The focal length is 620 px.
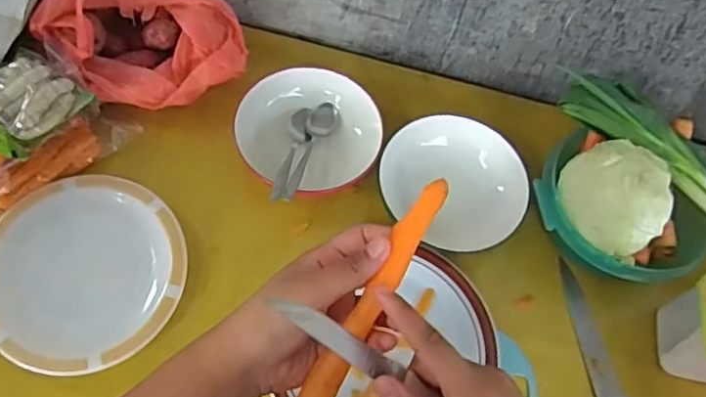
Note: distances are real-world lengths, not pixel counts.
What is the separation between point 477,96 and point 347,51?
18.6 centimetres

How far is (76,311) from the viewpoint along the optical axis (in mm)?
636

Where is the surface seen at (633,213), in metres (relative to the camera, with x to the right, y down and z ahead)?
(0.282, 0.015, 0.647)

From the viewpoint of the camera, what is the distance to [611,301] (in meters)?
0.765

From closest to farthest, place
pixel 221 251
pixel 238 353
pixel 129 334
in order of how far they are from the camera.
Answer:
pixel 238 353 < pixel 129 334 < pixel 221 251

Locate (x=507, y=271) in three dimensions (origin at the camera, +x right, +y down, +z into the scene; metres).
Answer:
(0.174, 0.082, 0.718)

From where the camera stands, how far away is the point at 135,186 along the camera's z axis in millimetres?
703

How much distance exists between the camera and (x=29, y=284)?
25.08 inches

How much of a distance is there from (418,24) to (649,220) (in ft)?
1.157

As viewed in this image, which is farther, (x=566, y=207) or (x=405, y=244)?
(x=566, y=207)

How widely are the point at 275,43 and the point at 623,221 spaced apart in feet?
1.601

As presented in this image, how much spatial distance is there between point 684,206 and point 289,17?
525 millimetres

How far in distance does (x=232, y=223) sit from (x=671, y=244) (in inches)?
19.04

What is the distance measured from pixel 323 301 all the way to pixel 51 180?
0.468 m

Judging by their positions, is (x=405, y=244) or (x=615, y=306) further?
(x=615, y=306)

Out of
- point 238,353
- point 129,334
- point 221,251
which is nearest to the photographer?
point 238,353

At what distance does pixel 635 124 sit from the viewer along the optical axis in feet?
2.258

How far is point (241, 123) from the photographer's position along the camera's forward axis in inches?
28.52

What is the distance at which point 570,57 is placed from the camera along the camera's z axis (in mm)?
776

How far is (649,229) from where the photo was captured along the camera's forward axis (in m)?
0.651

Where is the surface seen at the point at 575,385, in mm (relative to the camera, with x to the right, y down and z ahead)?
(237, 200, 683)

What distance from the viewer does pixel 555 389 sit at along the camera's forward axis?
68.5cm

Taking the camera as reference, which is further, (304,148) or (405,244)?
(304,148)
